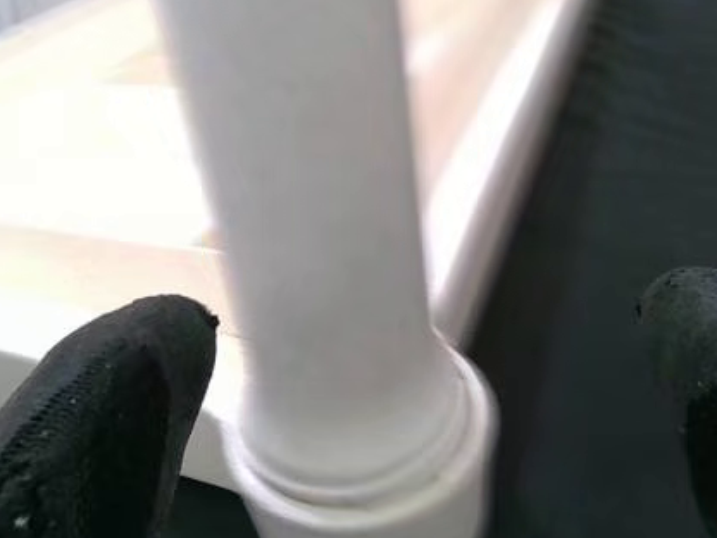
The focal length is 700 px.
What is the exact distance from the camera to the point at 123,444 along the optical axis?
7.4 cm

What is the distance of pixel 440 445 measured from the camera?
0.416 feet

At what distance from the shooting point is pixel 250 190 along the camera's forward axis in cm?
10.2

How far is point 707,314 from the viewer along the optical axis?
8.5cm

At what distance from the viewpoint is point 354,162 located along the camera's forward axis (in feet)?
0.326

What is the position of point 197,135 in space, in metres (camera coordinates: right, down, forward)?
(-0.024, -0.020, 0.103)

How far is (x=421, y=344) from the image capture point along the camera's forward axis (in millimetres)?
123

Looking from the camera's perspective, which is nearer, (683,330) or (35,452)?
(35,452)

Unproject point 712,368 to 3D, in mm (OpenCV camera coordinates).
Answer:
(41, 11, 81)

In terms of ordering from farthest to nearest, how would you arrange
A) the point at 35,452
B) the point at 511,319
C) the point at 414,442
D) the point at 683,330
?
1. the point at 511,319
2. the point at 414,442
3. the point at 683,330
4. the point at 35,452

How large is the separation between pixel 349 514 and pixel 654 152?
22.5 centimetres

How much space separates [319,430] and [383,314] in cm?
2.5

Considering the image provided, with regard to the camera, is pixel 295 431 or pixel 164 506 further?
pixel 295 431

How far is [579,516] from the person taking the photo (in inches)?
6.17

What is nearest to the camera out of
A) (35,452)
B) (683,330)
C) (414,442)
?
(35,452)

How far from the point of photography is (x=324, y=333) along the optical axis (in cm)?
11.4

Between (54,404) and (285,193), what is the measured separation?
0.045 metres

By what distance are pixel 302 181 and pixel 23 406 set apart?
47 millimetres

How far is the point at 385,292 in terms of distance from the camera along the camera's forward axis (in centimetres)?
11.2

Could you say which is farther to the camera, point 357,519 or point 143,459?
point 357,519

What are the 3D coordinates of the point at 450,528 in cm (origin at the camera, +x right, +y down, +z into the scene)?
(1.7, 4.8, 13.3)

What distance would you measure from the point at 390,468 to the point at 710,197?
7.57 inches

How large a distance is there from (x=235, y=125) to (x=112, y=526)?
0.174 ft
